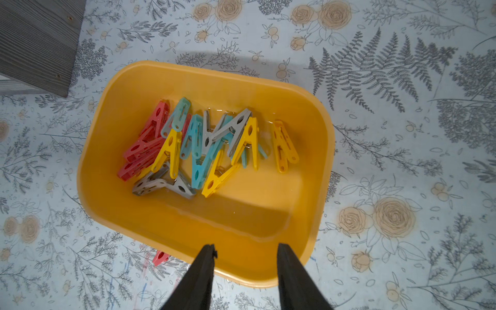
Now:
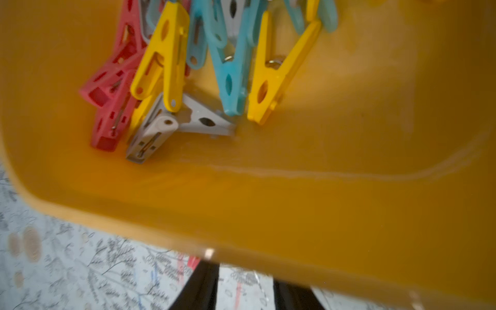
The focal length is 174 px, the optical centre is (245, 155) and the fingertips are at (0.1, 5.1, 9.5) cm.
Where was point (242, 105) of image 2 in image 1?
[200, 185]
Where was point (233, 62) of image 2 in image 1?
[201, 166]
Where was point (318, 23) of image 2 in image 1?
[239, 164]
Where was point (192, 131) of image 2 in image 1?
[172, 190]
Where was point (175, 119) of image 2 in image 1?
[166, 182]
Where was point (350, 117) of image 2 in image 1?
[245, 207]
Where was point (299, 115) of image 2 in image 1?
[225, 198]
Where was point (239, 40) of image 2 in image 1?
[206, 157]
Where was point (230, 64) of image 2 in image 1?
[199, 166]
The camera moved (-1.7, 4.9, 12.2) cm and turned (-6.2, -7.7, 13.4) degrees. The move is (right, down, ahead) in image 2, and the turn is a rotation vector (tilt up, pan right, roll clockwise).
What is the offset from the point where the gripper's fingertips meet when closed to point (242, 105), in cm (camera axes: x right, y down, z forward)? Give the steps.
Same point in image 1: (200, 185)
Lens distortion: small, but non-square pixels can throw off triangulation
Estimated depth ≈ 10.9 cm
Right of the camera ≈ -0.2 cm
Down from the camera ≈ -2.9 cm
From the fingertips = (right, down, depth) - fingertips = (-0.2, -2.9, 10.9) - (0.1, 5.1, 9.5) = (-0.3, -8.0, 1.4) cm
Would the fingertips close on that exact spot? no
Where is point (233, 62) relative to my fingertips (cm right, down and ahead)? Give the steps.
Same point in image 1: (201, 166)
Lens distortion: small, but non-square pixels can throw off triangulation
Estimated depth ≈ 10.2 cm
Right of the camera ≈ -0.7 cm
Down from the camera ≈ -5.0 cm
From the fingertips = (right, down, depth) - fingertips = (-0.7, -5.0, 10.2) - (0.1, 5.1, 9.5) = (-0.8, -10.1, 0.7) cm
Would the fingertips close on that exact spot? no
